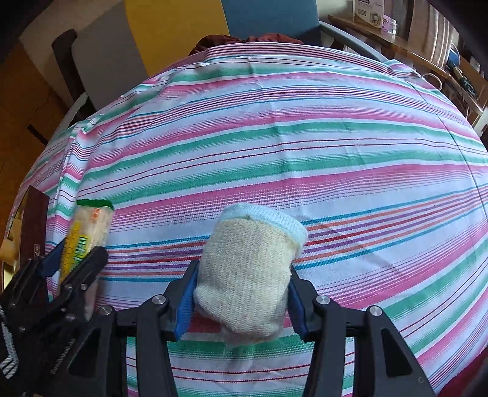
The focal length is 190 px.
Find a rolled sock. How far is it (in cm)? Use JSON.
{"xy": [250, 269], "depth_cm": 8.8}
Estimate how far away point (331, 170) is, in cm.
14.5
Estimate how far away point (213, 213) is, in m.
0.145
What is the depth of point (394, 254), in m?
0.107
